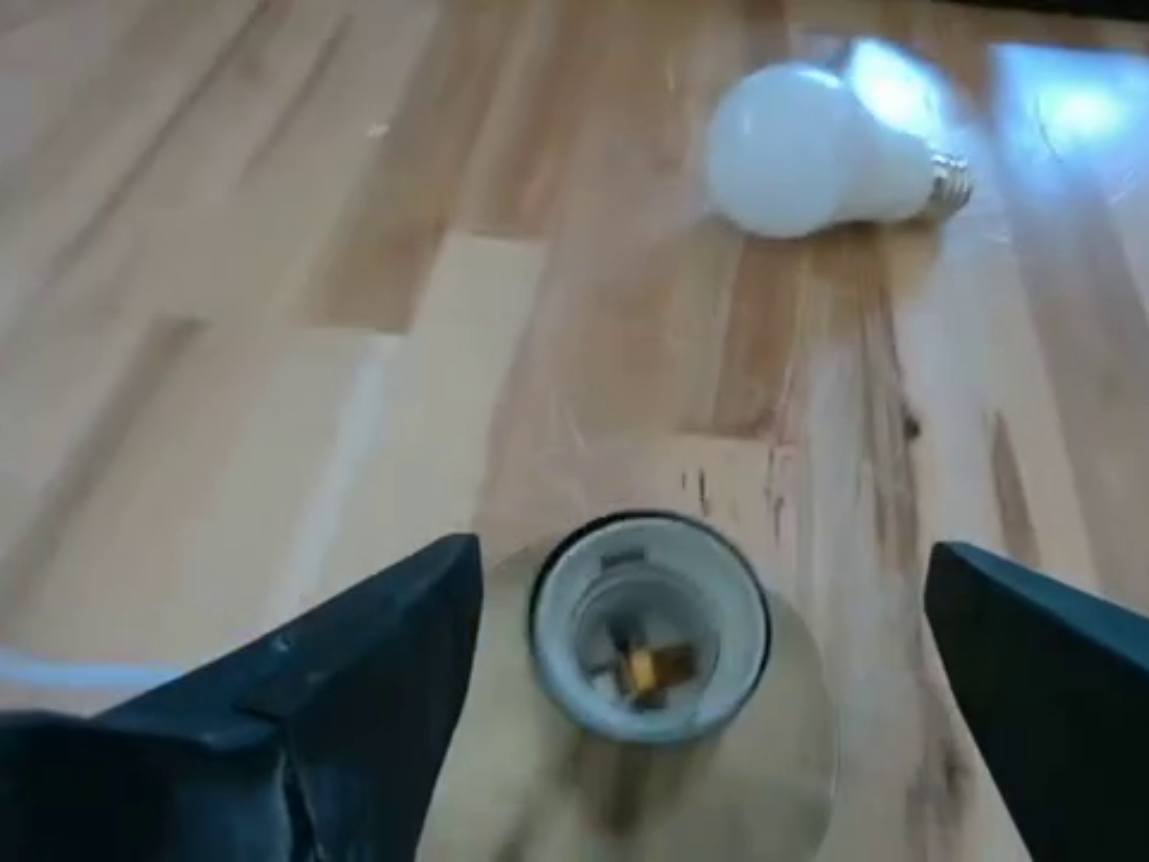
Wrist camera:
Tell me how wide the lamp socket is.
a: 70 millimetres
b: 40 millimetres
b
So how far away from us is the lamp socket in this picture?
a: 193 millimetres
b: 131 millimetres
b
